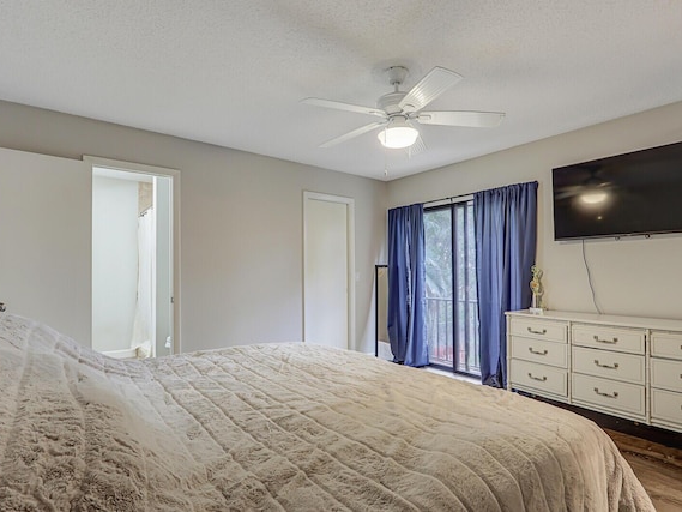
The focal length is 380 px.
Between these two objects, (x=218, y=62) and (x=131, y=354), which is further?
(x=131, y=354)

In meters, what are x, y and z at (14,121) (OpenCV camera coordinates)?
(-2.44, -1.01, 2.93)

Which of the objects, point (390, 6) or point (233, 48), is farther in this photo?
point (233, 48)

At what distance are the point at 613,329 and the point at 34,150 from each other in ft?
15.2

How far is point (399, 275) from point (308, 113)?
2.75 meters

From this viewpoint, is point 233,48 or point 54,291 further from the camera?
point 54,291

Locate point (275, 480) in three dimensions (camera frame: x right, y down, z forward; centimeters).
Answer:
(-16, 55, 95)

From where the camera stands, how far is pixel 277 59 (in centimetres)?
229

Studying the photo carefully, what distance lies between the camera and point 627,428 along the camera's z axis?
9.83 feet

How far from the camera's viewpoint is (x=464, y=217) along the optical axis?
15.0ft

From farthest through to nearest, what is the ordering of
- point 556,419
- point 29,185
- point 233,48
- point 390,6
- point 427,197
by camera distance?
1. point 427,197
2. point 29,185
3. point 233,48
4. point 390,6
5. point 556,419

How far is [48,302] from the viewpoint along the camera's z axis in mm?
2886

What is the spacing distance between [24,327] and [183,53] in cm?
164

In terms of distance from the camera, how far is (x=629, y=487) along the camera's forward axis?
1399 millimetres

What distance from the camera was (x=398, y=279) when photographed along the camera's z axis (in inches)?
205

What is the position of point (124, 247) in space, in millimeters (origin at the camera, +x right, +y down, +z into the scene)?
(-2929, -113, 5247)

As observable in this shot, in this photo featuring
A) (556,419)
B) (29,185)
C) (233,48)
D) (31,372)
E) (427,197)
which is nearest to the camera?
(31,372)

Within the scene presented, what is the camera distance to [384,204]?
5.56 m

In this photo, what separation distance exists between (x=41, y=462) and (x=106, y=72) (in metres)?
2.53

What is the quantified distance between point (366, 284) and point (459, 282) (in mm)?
1301

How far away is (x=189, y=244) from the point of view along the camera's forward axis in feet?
12.3

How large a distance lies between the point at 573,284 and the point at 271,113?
309cm

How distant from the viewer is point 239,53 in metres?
2.23
